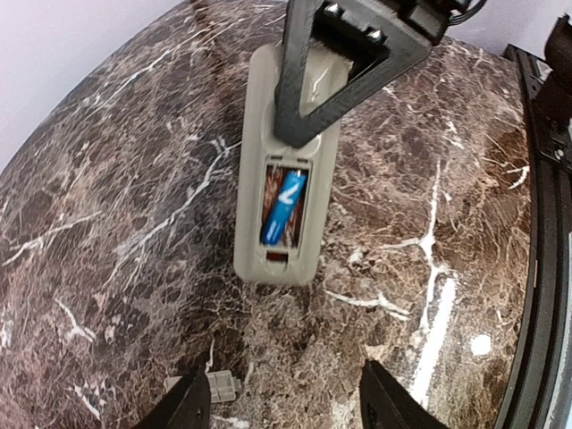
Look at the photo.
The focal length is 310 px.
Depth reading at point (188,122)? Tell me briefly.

Roughly 346 mm.

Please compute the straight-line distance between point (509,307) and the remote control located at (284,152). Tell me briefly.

approx 238 mm

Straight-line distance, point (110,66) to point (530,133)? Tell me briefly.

roughly 673 mm

